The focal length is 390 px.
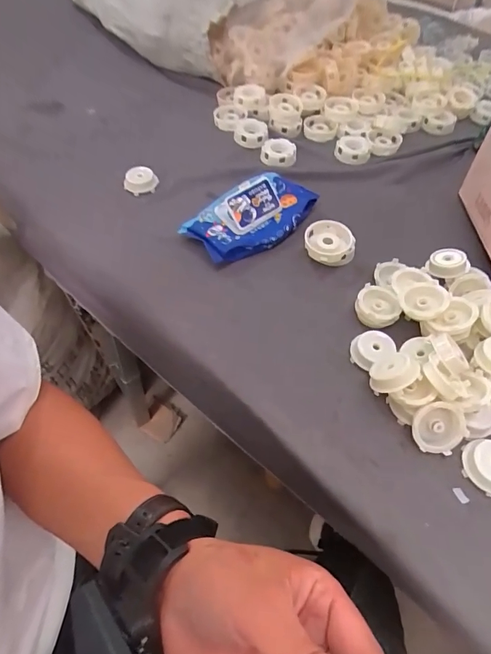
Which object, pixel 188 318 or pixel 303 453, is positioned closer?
pixel 303 453

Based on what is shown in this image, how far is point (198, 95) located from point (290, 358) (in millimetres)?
608

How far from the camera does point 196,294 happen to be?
53.9cm

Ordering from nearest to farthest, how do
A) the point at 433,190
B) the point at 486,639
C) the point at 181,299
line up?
the point at 486,639
the point at 181,299
the point at 433,190

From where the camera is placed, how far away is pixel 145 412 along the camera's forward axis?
1.097 meters

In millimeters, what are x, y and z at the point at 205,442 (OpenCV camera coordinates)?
(-114, 333, 1120)

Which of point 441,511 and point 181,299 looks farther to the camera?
point 181,299

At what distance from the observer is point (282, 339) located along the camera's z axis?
487 millimetres

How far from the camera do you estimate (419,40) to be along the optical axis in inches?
34.99

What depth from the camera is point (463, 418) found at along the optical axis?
40.1 centimetres

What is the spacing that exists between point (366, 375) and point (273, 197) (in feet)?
0.983

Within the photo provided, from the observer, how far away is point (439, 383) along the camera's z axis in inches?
16.22

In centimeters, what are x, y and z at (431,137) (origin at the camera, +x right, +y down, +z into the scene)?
(35.7, -36.4, 75.1)

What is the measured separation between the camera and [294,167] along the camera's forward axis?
0.675 metres

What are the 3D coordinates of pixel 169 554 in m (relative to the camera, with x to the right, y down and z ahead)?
(-0.046, 0.137, 0.235)

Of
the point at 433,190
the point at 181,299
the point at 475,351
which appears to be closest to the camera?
the point at 475,351

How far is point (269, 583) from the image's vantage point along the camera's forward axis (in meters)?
0.210

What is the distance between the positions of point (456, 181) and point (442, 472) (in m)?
0.511

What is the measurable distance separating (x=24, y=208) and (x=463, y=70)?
0.947 m

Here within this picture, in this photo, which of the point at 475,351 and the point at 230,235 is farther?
the point at 230,235

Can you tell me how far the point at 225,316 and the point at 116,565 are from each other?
316mm

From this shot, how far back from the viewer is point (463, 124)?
0.809m

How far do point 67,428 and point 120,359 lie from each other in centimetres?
54.7
